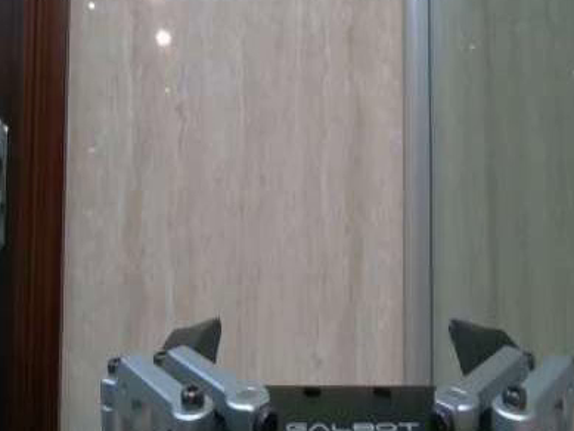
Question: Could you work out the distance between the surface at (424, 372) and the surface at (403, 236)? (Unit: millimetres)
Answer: 163 mm.

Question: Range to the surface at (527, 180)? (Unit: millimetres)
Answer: 559 mm.

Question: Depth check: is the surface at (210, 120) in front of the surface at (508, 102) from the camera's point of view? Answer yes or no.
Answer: No.

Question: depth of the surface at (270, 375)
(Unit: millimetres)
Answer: 746 mm.

